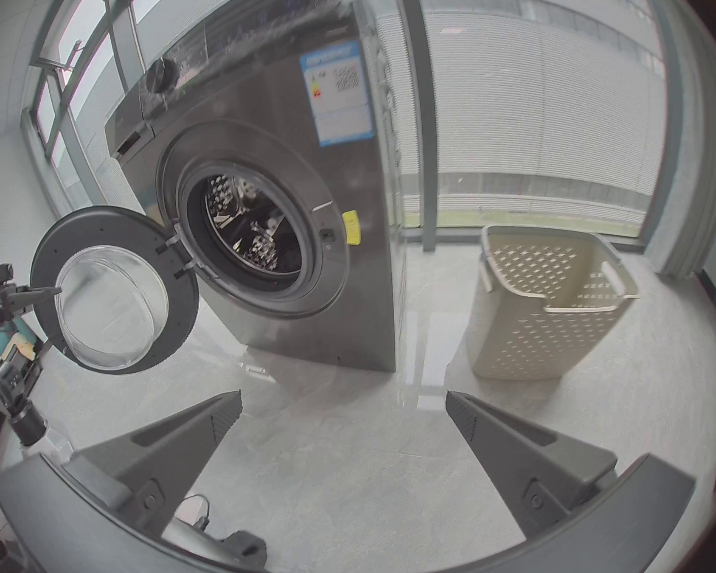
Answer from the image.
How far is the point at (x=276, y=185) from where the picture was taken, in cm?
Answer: 29.9
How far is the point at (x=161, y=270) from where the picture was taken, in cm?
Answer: 39.7
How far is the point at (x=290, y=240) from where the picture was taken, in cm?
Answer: 51.4
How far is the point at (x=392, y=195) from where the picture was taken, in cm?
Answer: 30.1
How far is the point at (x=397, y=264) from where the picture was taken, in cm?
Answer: 41.5
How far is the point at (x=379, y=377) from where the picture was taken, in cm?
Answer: 62.9
